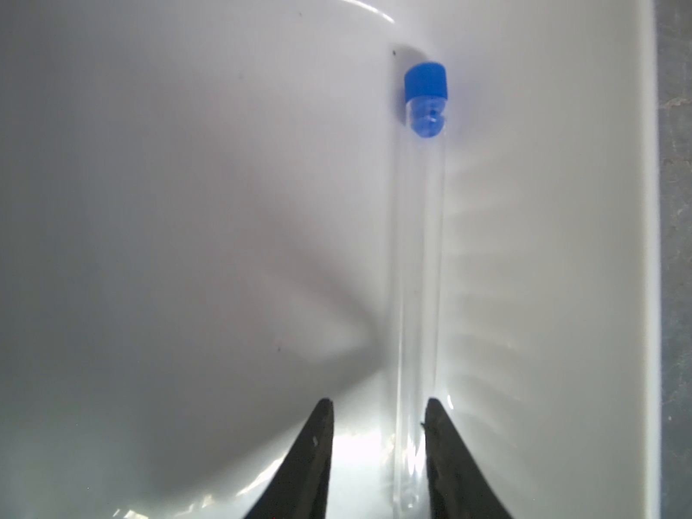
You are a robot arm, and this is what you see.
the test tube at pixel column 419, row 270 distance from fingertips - 0.051 metres.
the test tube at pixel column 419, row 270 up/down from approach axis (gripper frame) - Up: 0.030 metres.
